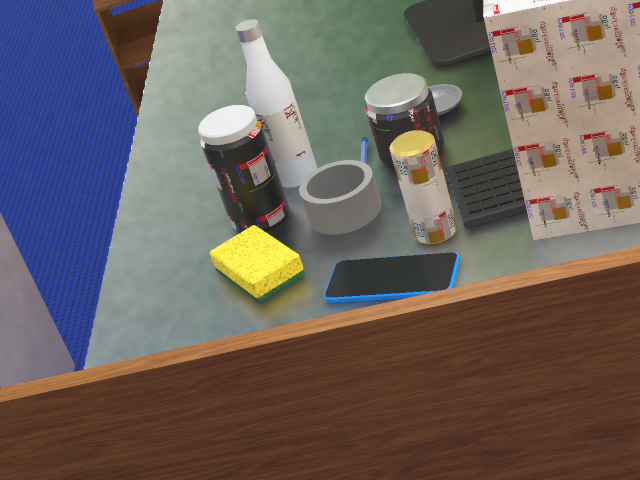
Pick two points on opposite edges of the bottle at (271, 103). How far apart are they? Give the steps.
Physical size ≈ 5.5 cm
Edge pixels: (253, 109), (293, 96)
Size in the image = √((293 − 253)² + (109 − 96)²) = 42 px
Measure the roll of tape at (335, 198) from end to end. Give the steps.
Physical size ≈ 9.3 cm
Edge pixels: (305, 209), (375, 185)
Size in the image = √((375 − 305)² + (209 − 185)²) = 74 px
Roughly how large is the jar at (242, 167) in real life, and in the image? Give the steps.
Physical size ≈ 16.3 cm
Edge pixels: (222, 108), (264, 229)
Size in the image = √((264 − 222)² + (229 − 108)²) = 128 px
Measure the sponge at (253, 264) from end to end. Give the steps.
Physical size ≈ 8.0 cm
Edge pixels: (229, 280), (284, 245)
Size in the image = √((284 − 229)² + (280 − 245)²) = 65 px
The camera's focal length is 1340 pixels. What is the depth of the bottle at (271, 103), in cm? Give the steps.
Distance from the camera = focal length × physical size ÷ size in the image = 1340 × 5.5 ÷ 42 = 175.5 cm
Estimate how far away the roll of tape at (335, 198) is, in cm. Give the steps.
Distance from the camera = focal length × physical size ÷ size in the image = 1340 × 9.3 ÷ 74 = 168.4 cm
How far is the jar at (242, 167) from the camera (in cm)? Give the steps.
Distance from the camera = focal length × physical size ÷ size in the image = 1340 × 16.3 ÷ 128 = 170.6 cm
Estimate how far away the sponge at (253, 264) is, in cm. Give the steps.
Distance from the camera = focal length × physical size ÷ size in the image = 1340 × 8.0 ÷ 65 = 164.9 cm
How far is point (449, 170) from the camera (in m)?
1.70
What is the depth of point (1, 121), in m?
4.49
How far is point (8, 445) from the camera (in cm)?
119.8
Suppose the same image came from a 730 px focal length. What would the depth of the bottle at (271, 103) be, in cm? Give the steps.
Distance from the camera = focal length × physical size ÷ size in the image = 730 × 5.5 ÷ 42 = 95.6 cm
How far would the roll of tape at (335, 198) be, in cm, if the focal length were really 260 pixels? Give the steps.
Distance from the camera = focal length × physical size ÷ size in the image = 260 × 9.3 ÷ 74 = 32.7 cm
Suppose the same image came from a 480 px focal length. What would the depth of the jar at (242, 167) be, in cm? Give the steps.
Distance from the camera = focal length × physical size ÷ size in the image = 480 × 16.3 ÷ 128 = 61.1 cm
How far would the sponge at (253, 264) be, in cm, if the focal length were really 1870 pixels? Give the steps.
Distance from the camera = focal length × physical size ÷ size in the image = 1870 × 8.0 ÷ 65 = 230.2 cm
